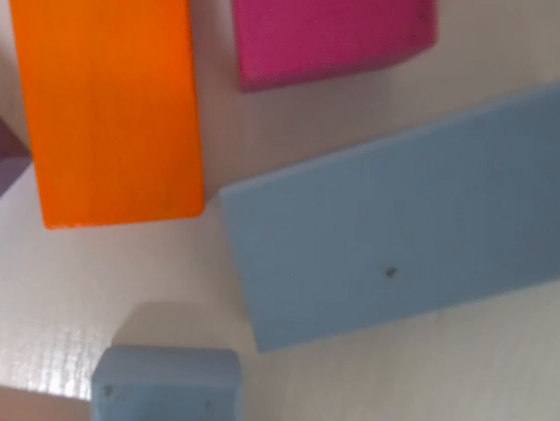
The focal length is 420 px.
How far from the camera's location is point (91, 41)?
66 millimetres

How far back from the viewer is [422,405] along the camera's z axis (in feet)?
0.325

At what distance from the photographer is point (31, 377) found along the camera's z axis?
80mm

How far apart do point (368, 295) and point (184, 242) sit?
0.035m

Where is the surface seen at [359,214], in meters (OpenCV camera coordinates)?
(0.012, 0.001, 0.077)

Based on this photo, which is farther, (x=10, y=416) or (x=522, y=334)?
(x=522, y=334)

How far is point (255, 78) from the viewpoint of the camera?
0.071 metres

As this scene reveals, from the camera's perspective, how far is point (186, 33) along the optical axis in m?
0.070

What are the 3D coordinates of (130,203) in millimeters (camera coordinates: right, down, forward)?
(-25, -1, 69)

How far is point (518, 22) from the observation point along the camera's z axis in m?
0.094

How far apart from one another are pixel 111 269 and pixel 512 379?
0.086 m

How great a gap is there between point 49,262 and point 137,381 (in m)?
0.030

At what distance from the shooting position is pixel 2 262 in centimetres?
7.6

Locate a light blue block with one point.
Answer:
(163,415)

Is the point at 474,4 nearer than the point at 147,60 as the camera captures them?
No

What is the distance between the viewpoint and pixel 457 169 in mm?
78

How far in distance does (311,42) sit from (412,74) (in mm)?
26

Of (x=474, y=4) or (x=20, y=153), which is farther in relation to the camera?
(x=474, y=4)
